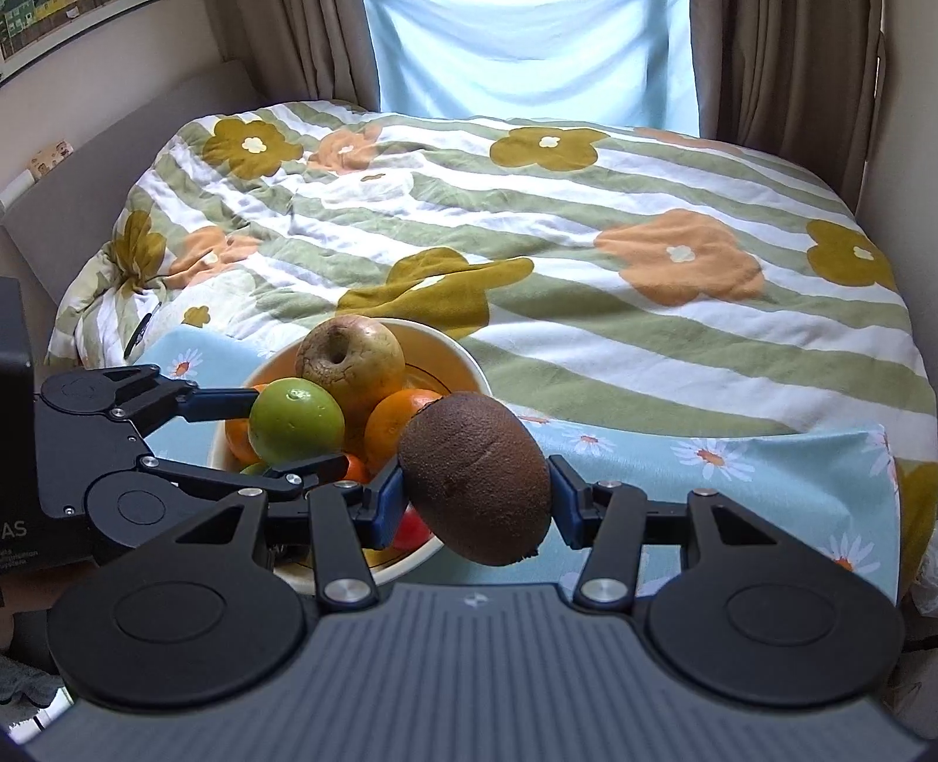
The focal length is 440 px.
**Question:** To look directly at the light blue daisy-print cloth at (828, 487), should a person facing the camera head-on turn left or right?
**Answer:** left

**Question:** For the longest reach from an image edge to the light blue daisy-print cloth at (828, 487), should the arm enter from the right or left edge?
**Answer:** left

